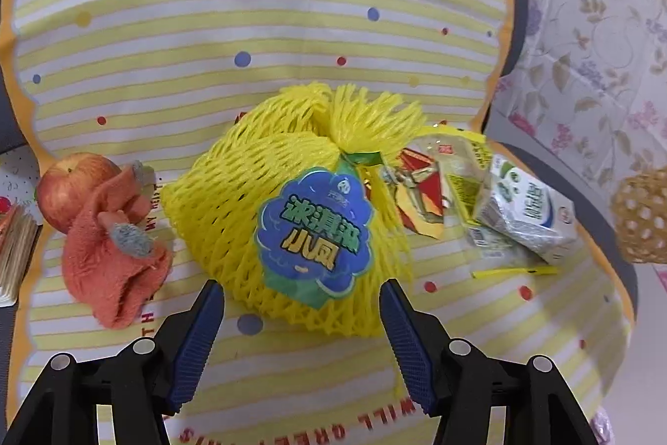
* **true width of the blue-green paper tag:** 5.6 cm
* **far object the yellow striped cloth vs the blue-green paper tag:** the yellow striped cloth
